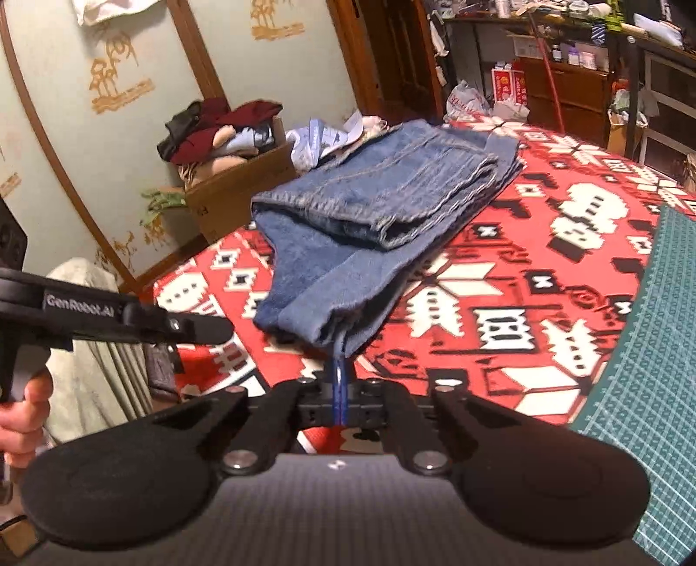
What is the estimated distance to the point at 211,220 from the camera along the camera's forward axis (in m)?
1.074

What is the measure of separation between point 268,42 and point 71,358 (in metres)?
1.448

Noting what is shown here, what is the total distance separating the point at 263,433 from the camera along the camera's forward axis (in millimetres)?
63

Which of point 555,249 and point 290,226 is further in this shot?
point 290,226

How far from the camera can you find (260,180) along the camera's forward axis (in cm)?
106.1

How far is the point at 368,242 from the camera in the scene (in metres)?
0.223

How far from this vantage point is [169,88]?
100.2cm

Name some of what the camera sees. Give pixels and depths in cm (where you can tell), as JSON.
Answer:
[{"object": "red patterned tablecloth", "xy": [522, 283], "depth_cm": 20.0}, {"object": "green cutting mat", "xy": [653, 348]}]

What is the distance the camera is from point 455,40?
5.520ft

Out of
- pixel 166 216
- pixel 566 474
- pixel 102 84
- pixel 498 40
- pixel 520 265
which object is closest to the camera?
pixel 566 474

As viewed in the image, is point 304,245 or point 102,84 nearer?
point 304,245

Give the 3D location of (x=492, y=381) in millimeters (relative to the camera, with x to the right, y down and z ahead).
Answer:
(88, 53, 160)

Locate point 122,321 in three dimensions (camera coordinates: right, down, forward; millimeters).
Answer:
(-96, 15, 122)

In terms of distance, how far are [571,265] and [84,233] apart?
1.538 metres

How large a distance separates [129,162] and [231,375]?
1.280m

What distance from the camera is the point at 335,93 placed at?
143.9 cm

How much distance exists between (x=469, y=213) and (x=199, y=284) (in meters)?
0.253

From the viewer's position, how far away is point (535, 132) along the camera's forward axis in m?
0.373
